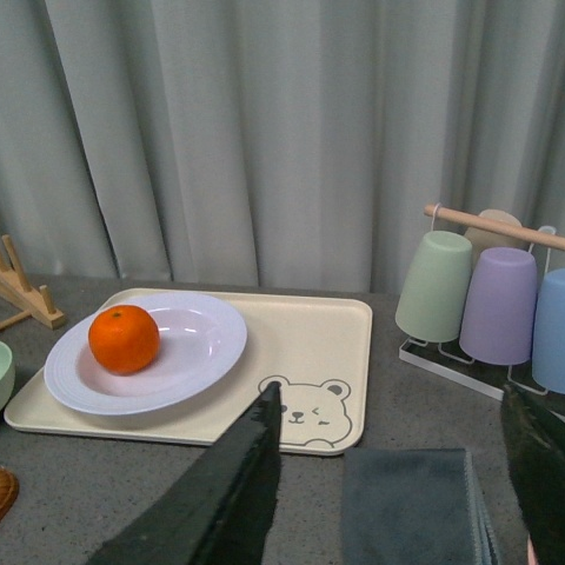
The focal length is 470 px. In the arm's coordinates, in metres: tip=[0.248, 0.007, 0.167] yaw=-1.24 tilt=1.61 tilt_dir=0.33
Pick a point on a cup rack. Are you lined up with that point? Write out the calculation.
Cup rack: at (544, 240)
Where the gripper would land if lowered vertically: below the image
Gap right in the image ≈ 0.194 m
Gap up in the image ≈ 0.372 m
Image right, in the arm's axes = (cos(yaw), sin(yaw)) = (cos(-1.24), sin(-1.24)) = (0.325, -0.946)
Image up, in the arm's axes = (-sin(yaw), cos(yaw)) = (0.946, 0.325)
Move = gap right * image right + gap up * image up = 0.194 * (0.325, -0.946) + 0.372 * (0.946, 0.325) = (0.415, -0.063) m
Goal = tip + move = (0.248, 0.007) + (0.415, -0.063) = (0.663, -0.056) m
Distance to move = sqrt(0.415^2 + (-0.063)^2) = 0.420 m
Lined up (within 0.02 m)? 0.420 >= 0.02, so no
